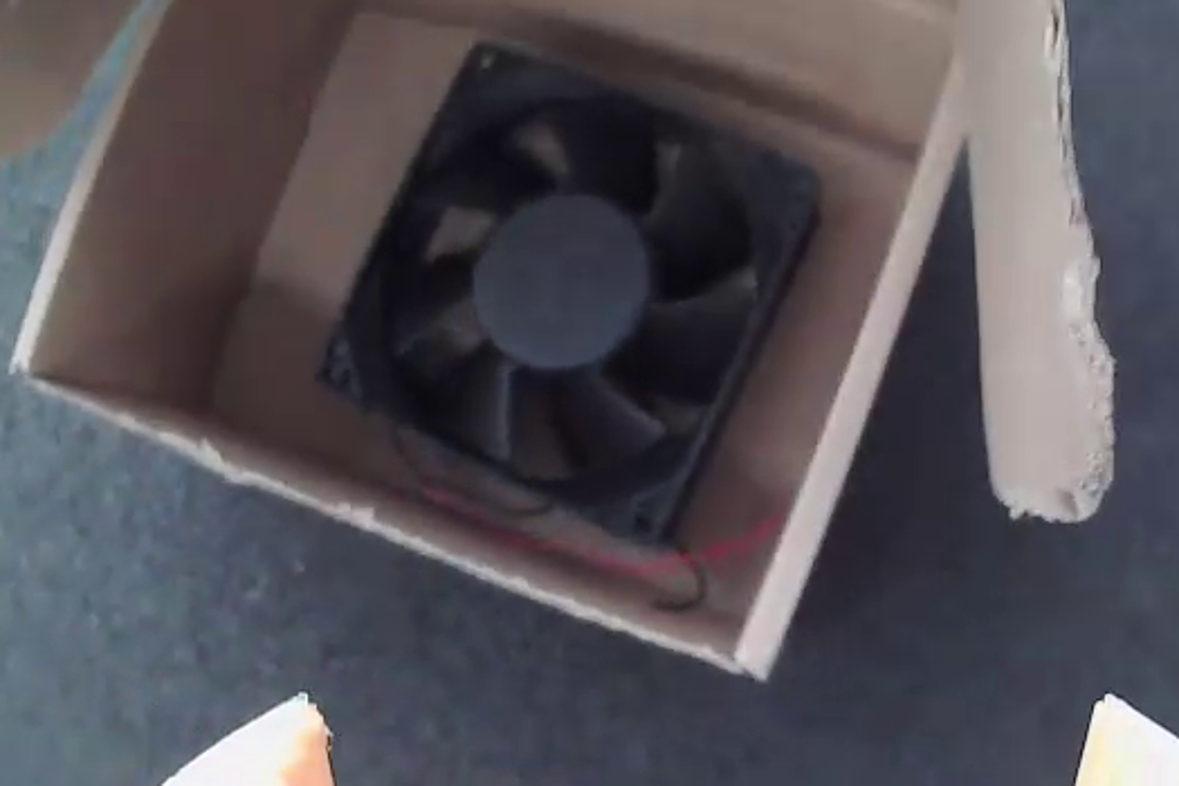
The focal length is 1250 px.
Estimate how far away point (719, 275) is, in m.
0.285
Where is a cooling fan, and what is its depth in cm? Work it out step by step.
Pixel: (567, 317)
Edge pixels: (486, 466), (654, 106)
Apparent size = √((654 - 486)² + (466 - 106)²) = 397 px
Real size ≈ 9.4 cm
Depth = focal length · real size / apparent size = 1250 · 9.4 / 397 = 29.6 cm
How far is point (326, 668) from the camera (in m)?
0.313
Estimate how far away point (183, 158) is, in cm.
25.9
